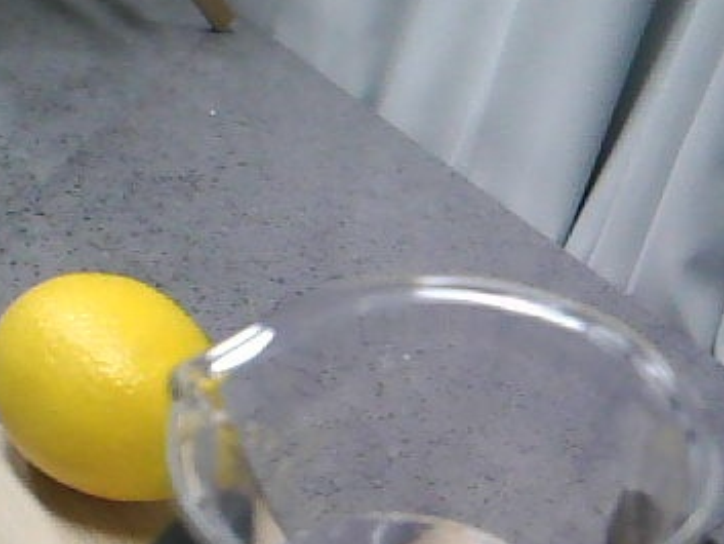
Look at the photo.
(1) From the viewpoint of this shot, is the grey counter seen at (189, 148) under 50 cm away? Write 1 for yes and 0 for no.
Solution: 0
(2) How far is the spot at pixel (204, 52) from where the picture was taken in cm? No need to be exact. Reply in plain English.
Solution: I'd estimate 75 cm.
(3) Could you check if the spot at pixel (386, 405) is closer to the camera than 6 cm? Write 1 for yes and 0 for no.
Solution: 0
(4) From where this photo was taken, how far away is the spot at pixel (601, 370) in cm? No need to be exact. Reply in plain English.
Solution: Roughly 11 cm from the viewpoint.
